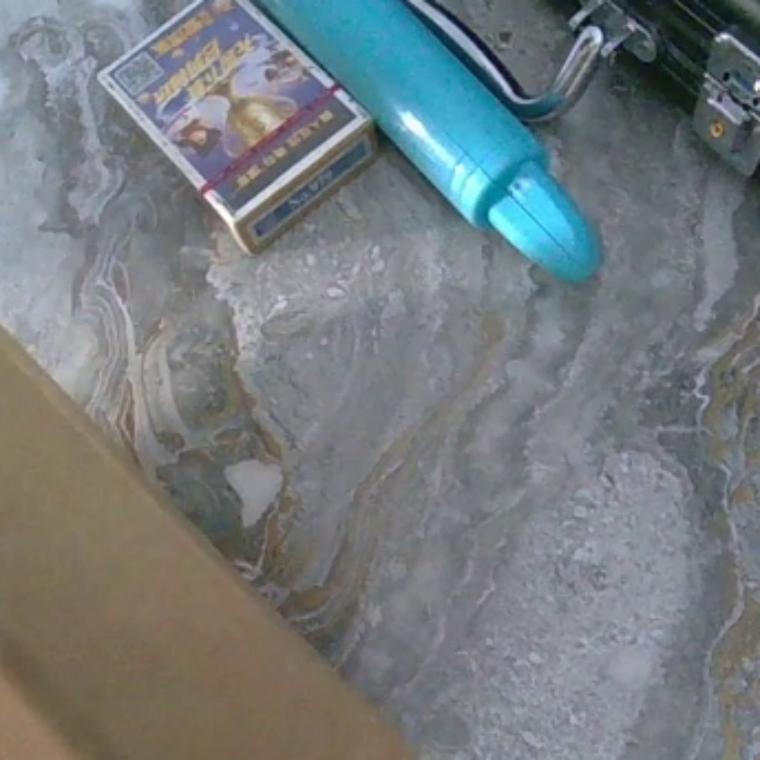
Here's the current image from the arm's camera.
The box at (259, 127) appears at a camera distance of twenty-nine centimetres.
The box at (259, 127) is roughly six centimetres across.
